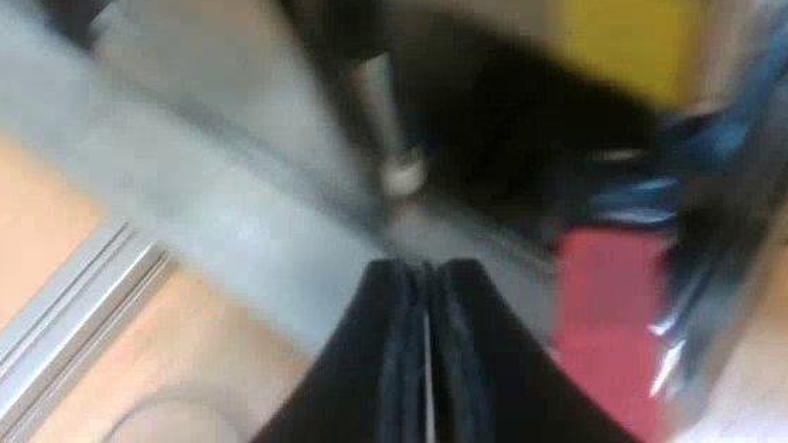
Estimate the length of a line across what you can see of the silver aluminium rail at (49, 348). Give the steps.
Actual span ≈ 3.8 cm
Edge pixels: (15, 317), (80, 376)
Span in the image = sqrt((80 - 15)^2 + (376 - 317)^2) = 88 px
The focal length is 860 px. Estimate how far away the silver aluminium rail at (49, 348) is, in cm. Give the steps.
Depth = focal length * actual span / span in the image = 860 * 3.8 / 88 = 37.1 cm
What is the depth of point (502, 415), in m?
0.077
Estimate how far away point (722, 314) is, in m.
0.314
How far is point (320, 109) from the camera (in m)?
0.293
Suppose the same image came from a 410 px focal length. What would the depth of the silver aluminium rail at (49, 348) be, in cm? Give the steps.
Depth = focal length * actual span / span in the image = 410 * 3.8 / 88 = 17.7 cm
